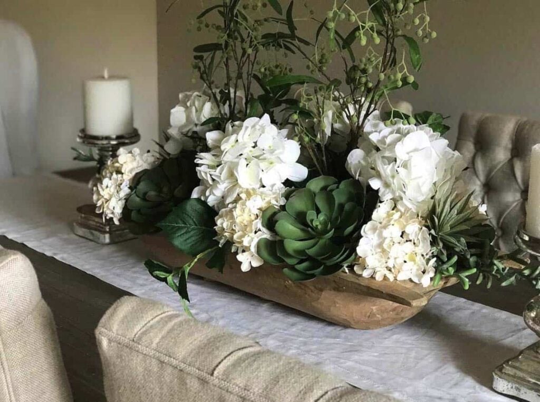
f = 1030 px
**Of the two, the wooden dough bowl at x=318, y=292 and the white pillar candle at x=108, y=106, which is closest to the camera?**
the wooden dough bowl

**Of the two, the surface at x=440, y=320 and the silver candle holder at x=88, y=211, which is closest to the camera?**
the surface at x=440, y=320

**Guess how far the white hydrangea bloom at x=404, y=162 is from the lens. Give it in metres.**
about 1.389 m

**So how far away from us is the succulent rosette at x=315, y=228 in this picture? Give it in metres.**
about 1.408 m

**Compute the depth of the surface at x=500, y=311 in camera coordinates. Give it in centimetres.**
about 157.0 cm

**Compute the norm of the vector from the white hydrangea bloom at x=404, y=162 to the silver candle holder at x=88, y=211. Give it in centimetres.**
about 79.4 cm

